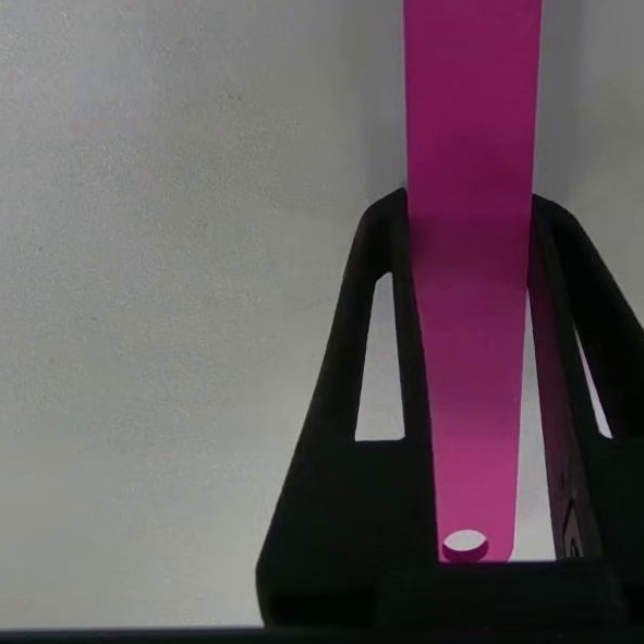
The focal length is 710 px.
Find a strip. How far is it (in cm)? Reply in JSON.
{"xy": [474, 79], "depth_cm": 10.0}
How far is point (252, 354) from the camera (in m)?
0.136
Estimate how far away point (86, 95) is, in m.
0.115
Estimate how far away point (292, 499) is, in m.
0.072
